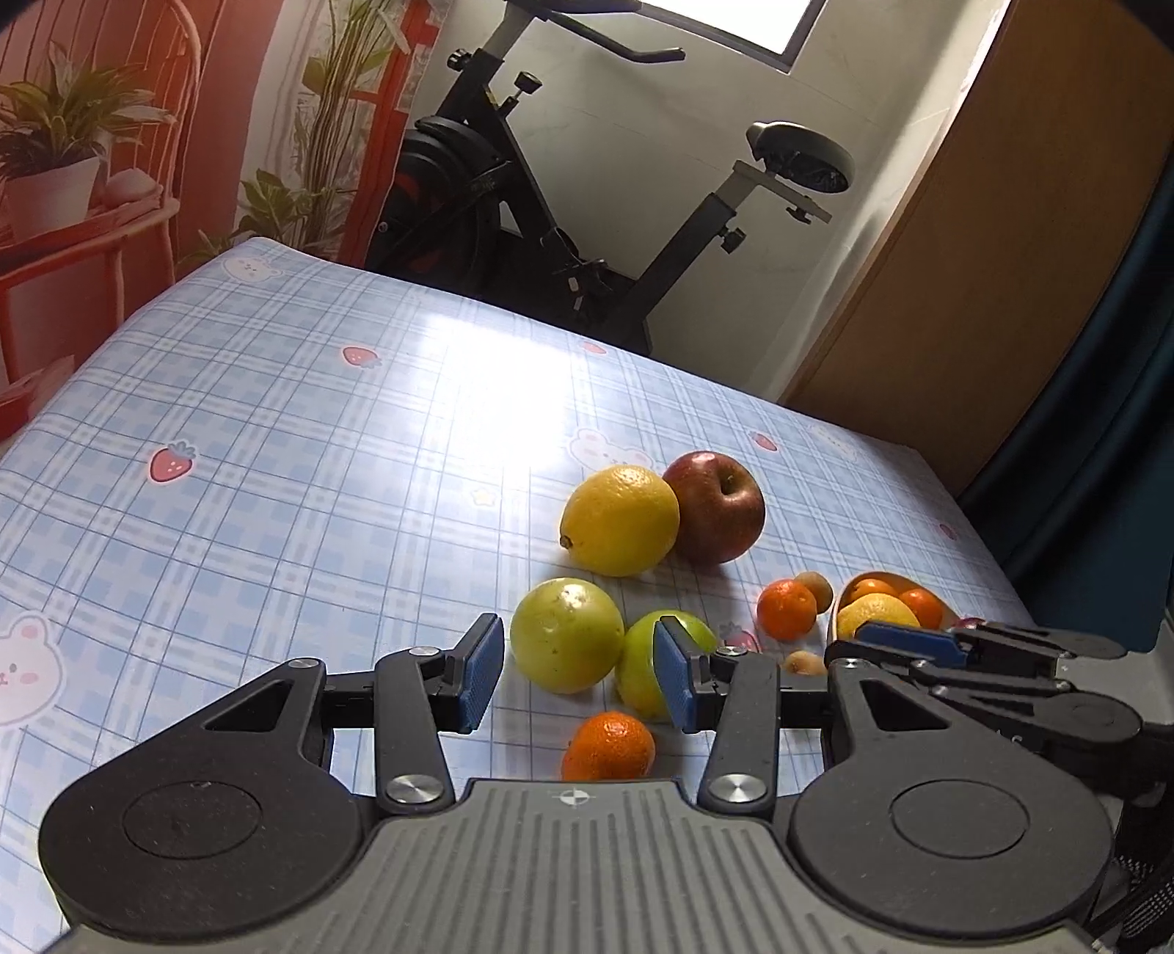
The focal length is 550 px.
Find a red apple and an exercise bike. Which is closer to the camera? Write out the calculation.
Red apple: pixel (723, 508), depth: about 28.1 cm
Exercise bike: pixel (462, 164), depth: about 96.0 cm
Depths: 28.1 < 96.0
Closer: red apple
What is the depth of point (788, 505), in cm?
41.0
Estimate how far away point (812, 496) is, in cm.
43.8
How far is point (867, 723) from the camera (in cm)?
6.9
